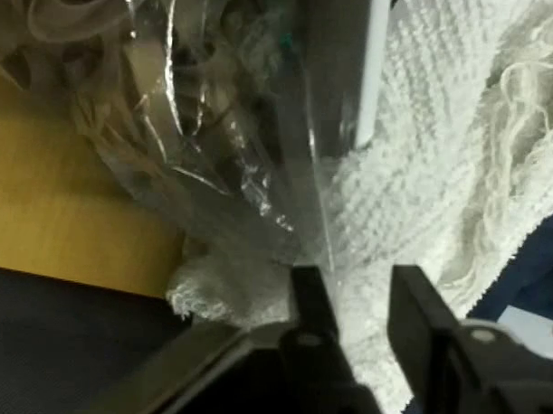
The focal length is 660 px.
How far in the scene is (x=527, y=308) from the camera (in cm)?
43.0

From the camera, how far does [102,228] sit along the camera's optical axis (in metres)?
0.412

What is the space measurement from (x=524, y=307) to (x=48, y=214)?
1.001ft

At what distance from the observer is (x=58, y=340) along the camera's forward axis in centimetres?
43.9

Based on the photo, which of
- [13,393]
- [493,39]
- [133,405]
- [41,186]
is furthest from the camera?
[13,393]

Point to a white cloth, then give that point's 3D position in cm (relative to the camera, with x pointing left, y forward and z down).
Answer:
(439, 99), at (-5.0, 20.8, -3.3)

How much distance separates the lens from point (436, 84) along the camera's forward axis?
0.680ft

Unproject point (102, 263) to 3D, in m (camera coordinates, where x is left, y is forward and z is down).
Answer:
(0.114, 0.429, 0.037)

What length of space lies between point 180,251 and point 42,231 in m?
0.088

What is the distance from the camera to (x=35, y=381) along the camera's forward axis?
0.431 meters

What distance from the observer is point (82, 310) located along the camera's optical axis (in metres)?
0.442

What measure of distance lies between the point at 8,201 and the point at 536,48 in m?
0.293

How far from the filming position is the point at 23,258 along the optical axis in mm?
415

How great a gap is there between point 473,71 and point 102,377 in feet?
1.100

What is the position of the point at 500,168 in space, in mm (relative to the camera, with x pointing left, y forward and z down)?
(-81, 246, -14)

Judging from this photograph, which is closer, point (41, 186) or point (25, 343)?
point (41, 186)

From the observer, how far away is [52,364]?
0.436m

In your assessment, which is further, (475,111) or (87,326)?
(87,326)
